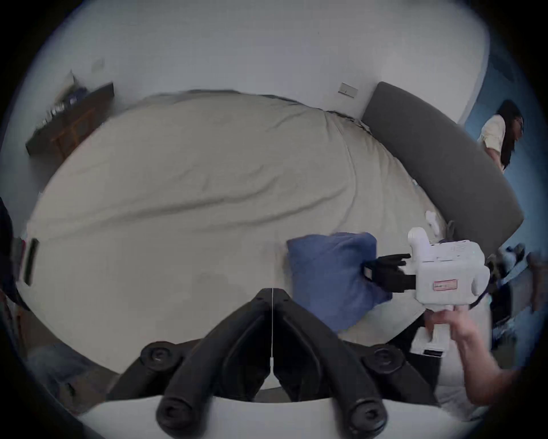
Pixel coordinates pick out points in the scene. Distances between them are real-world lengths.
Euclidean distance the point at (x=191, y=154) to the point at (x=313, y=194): 36.1 cm
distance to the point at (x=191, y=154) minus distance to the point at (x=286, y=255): 11.5 cm
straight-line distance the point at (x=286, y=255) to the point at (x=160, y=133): 60.9 cm
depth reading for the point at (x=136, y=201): 27.5 cm
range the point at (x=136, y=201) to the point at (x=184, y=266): 20.2 cm
